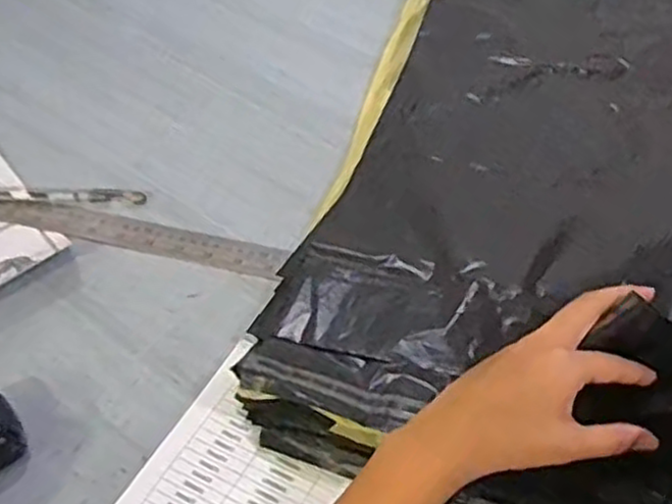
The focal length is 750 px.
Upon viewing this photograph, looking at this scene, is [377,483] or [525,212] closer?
[377,483]

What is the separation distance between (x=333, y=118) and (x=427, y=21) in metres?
0.133

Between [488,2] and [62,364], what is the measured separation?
492 mm

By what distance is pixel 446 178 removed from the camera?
22.42 inches

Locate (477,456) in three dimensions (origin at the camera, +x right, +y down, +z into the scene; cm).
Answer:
(7.3, 10.5, 37.5)

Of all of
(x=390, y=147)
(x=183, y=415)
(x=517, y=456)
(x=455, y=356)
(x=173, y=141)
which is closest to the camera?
(x=517, y=456)

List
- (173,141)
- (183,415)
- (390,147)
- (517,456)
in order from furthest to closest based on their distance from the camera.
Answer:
(173,141)
(390,147)
(183,415)
(517,456)

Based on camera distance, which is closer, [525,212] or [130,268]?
[525,212]

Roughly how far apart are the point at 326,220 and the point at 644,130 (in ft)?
0.852

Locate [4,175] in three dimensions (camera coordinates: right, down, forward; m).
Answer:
(-0.283, -0.064, 0.701)

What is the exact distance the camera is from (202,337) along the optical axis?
0.560m

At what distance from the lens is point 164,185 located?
2.185 ft

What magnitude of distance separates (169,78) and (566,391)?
1.703ft

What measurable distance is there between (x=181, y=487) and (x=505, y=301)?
237 mm

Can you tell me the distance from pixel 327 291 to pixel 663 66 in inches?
14.01

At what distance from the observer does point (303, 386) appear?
1.518ft

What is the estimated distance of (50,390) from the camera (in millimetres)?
543

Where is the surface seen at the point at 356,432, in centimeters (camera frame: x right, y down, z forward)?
(1.3, 11.0, 45.7)

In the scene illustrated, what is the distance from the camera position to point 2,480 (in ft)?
1.661

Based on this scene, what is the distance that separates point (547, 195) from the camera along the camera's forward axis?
0.541m

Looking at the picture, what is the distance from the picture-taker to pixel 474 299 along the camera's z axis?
487 millimetres

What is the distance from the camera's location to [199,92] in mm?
732

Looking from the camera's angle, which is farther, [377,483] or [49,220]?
[49,220]
